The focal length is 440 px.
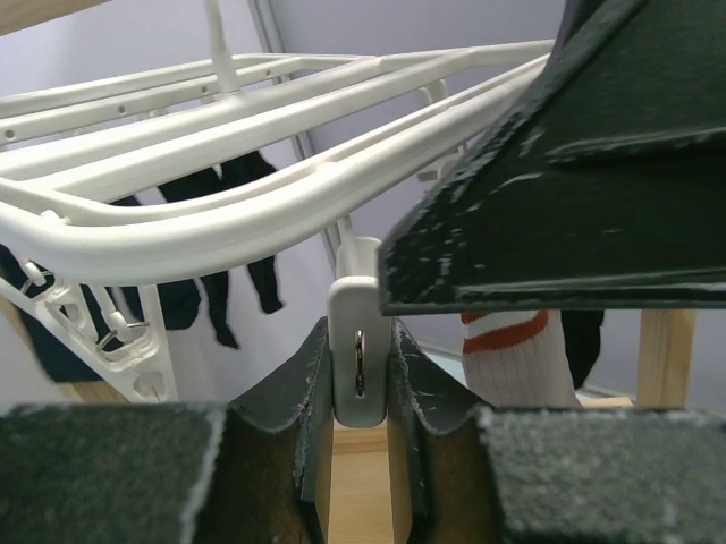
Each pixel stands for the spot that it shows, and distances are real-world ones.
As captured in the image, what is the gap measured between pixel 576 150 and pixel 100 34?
623 mm

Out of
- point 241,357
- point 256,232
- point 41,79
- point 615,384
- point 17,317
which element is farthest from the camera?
point 241,357

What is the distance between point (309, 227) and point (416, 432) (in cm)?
5.7

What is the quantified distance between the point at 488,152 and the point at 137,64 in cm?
62.0

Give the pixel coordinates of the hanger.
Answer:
(228, 227)

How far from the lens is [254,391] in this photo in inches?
3.45

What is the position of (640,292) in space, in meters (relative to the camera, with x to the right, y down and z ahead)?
(0.043, 0.003, 0.068)

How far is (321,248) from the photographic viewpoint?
2.784ft

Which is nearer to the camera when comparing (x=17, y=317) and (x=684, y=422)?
(x=684, y=422)

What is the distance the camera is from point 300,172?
0.341 ft

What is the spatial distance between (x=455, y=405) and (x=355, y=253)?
0.049 metres

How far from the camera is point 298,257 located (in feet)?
2.641

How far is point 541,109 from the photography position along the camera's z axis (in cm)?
7.1

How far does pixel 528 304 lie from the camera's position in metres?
0.073

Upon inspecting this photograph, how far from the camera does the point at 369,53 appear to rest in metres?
0.607

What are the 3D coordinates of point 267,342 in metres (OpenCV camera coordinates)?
(-0.172, 0.116, 0.764)

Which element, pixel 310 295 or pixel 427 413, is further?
pixel 310 295

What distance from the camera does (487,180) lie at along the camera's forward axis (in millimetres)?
72
